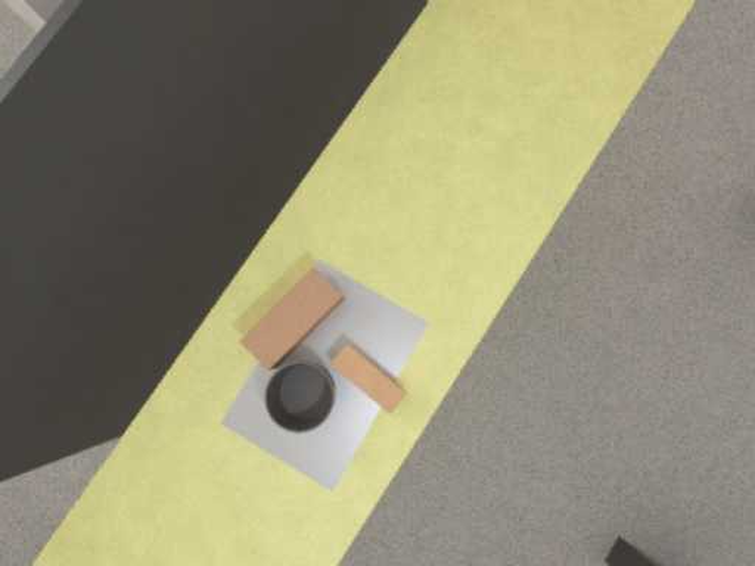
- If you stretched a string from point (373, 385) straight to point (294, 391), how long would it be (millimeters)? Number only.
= 173
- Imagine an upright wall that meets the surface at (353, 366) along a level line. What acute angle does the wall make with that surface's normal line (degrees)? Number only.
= 0
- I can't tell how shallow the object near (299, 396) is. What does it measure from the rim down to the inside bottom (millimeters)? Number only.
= 93
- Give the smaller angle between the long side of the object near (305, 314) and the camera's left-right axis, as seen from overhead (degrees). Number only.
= 46
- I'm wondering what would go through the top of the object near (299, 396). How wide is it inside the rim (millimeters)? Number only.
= 123
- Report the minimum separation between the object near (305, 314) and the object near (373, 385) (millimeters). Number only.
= 70
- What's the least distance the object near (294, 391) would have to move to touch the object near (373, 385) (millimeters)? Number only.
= 14
